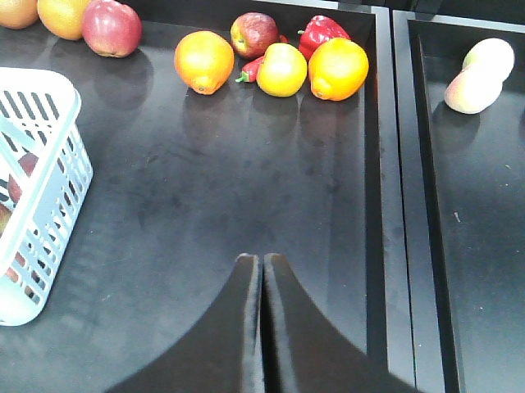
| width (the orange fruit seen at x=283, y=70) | 70 mm |
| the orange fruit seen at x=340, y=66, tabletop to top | 87 mm |
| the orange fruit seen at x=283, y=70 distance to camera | 622 mm |
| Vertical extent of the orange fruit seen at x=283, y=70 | 78 mm |
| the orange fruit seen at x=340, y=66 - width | 92 mm |
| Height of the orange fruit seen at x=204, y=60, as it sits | 87 mm |
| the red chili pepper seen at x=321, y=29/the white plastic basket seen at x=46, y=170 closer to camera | The white plastic basket |
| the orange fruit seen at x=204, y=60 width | 91 mm |
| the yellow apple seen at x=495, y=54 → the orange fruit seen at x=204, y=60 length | 464 mm |
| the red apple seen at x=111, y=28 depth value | 654 mm |
